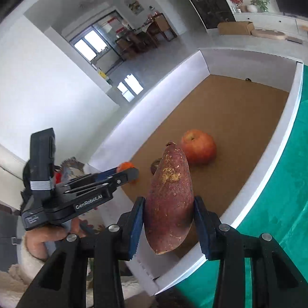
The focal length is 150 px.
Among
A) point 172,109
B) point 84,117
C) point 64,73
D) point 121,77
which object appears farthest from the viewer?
point 121,77

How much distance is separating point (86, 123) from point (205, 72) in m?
1.75

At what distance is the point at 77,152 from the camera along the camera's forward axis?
1.88 meters

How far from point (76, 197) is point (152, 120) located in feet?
0.94

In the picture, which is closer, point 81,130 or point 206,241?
point 206,241

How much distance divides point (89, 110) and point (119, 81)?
1.62 meters

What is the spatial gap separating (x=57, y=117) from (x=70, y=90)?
34.8 cm

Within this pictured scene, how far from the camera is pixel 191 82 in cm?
40.3

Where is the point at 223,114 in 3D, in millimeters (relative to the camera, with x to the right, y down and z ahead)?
(158, -93, 303)

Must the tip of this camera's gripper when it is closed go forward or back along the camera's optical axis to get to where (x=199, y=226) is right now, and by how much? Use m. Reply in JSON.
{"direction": "back", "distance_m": 0.041}

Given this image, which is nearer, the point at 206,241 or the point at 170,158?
the point at 206,241

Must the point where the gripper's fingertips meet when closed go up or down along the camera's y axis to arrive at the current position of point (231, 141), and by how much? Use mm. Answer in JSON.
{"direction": "up", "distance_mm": 71}

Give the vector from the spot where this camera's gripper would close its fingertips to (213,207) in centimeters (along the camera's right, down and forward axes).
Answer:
(8.2, 4.3, 8.7)

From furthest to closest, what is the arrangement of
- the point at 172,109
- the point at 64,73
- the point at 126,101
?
the point at 126,101
the point at 64,73
the point at 172,109

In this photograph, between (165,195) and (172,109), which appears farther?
(172,109)

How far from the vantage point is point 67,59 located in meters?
1.20

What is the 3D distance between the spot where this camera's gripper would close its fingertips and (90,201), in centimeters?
9.3

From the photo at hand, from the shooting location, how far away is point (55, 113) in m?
1.45

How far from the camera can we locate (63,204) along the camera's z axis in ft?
0.43

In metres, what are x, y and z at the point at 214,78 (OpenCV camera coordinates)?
(0.187, -0.246, 0.396)

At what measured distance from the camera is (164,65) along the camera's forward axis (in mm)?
2144

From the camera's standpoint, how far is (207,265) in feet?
0.57

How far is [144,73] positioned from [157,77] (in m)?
0.54

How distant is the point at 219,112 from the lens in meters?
0.31

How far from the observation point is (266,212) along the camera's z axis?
0.17 metres

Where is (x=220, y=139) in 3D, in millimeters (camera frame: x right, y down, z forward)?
(134, -30, 275)

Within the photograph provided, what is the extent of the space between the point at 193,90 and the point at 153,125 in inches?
6.99
